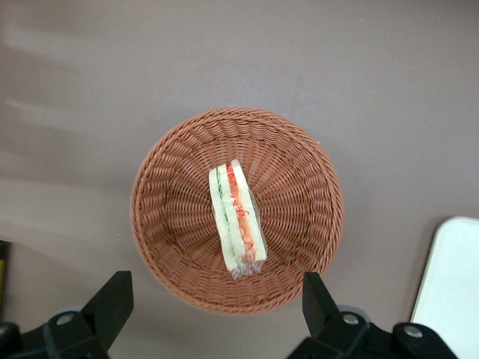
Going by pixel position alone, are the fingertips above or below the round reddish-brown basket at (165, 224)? below
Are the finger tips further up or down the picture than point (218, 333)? up
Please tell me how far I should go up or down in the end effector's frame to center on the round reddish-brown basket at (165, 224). down by 5.6 cm
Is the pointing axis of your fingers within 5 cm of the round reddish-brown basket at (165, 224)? no
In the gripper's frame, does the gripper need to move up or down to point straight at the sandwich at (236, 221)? down
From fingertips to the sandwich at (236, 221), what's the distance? about 18.8 cm
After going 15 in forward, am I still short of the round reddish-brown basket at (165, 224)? no
